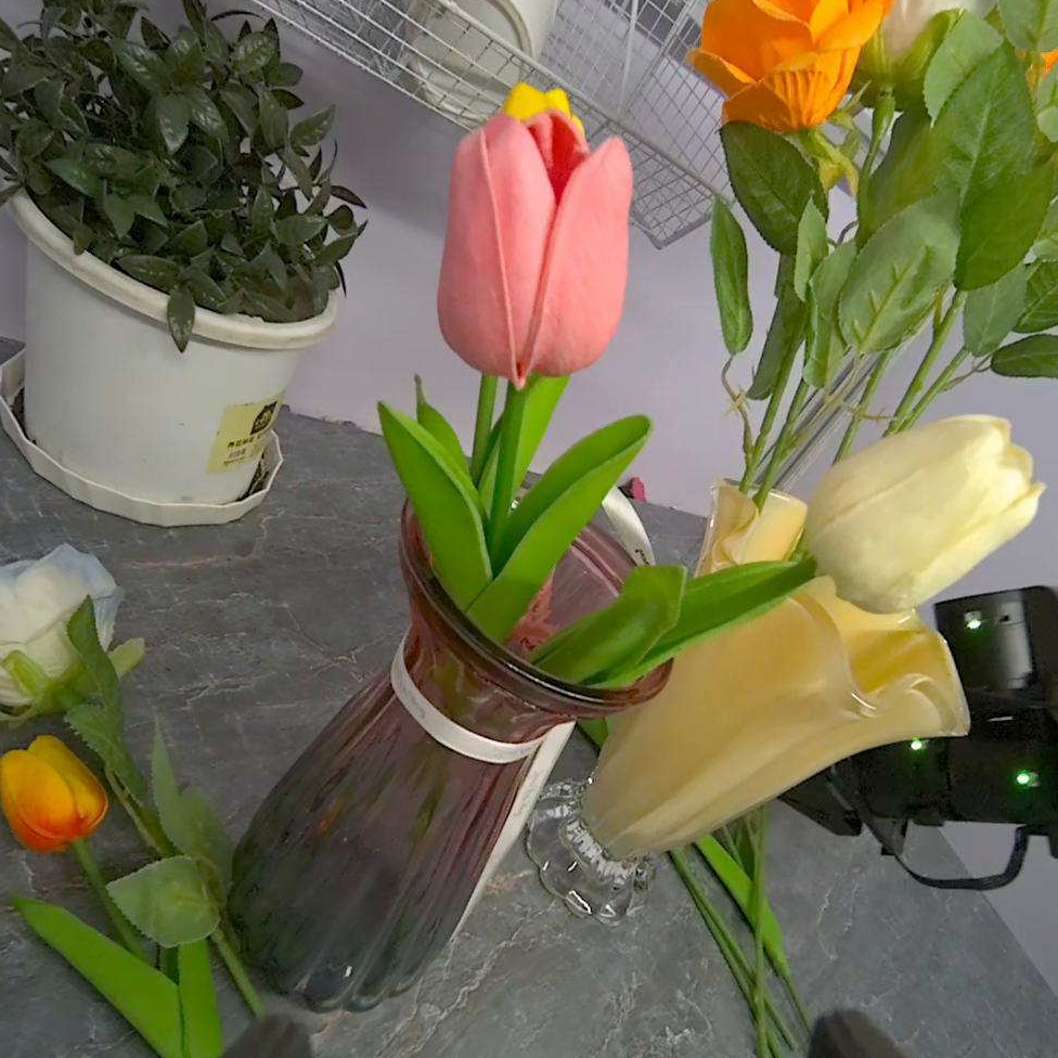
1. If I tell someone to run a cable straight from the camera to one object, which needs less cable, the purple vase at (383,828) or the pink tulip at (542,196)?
the pink tulip
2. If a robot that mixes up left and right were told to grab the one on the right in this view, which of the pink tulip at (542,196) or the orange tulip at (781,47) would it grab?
the pink tulip
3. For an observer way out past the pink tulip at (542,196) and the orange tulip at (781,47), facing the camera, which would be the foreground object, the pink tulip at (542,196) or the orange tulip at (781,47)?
the orange tulip
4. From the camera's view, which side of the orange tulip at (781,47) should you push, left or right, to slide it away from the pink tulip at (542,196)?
left
